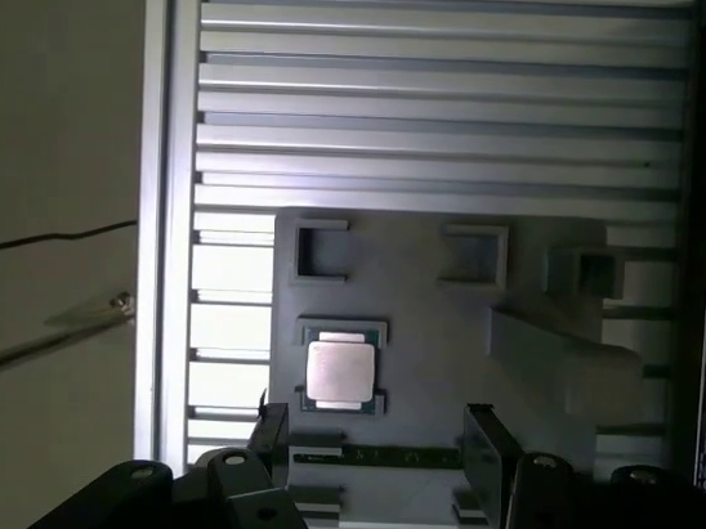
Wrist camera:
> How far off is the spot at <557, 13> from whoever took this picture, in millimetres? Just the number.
334
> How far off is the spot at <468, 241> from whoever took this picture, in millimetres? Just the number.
333
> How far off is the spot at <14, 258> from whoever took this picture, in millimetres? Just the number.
1126
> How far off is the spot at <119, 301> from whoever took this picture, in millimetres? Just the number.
1127
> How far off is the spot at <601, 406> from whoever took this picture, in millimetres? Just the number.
199
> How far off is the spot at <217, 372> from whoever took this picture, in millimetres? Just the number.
340
